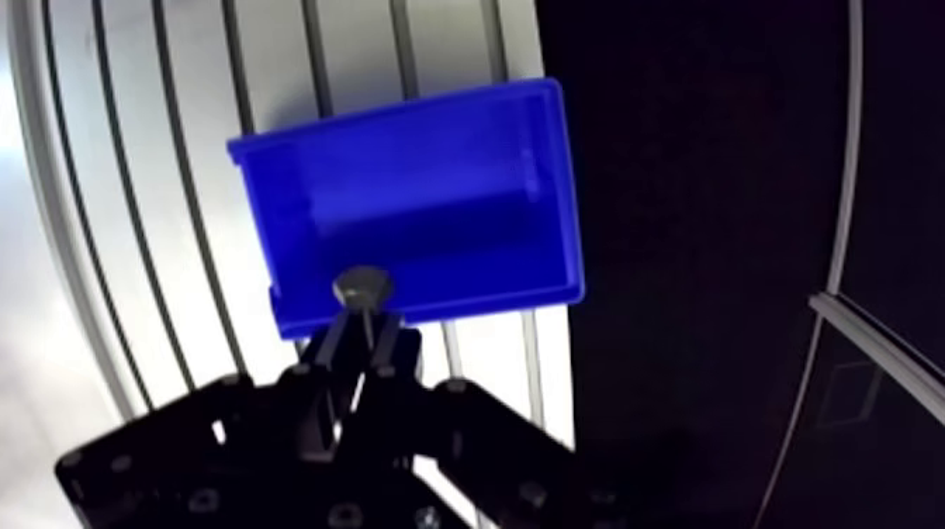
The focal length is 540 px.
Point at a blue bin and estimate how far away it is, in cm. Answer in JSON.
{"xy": [418, 187], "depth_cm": 30.3}
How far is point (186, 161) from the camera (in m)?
0.30
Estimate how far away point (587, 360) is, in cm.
139.8
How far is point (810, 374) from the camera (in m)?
1.46
